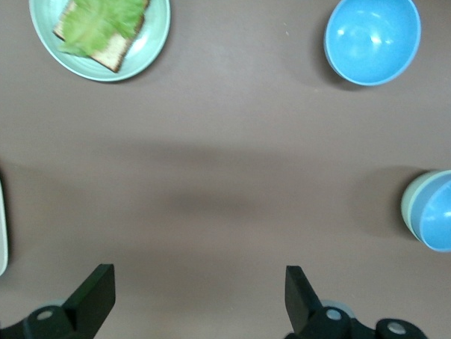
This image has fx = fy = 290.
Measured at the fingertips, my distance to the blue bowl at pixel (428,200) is 16.9 inches.
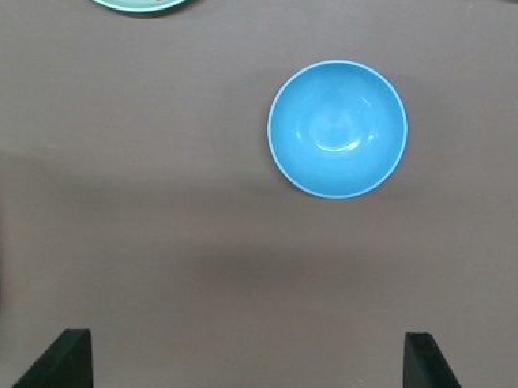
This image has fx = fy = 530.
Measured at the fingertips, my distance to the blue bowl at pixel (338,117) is 15.4 inches.
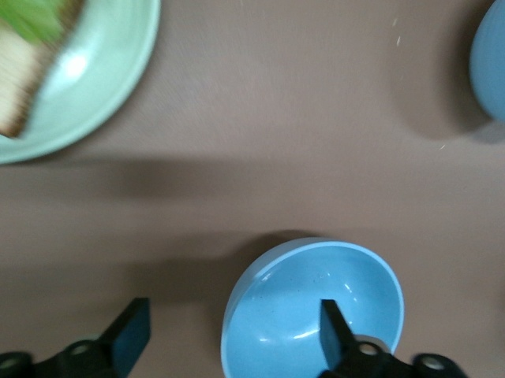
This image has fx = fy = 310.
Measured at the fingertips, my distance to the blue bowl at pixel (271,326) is 3.2 inches.
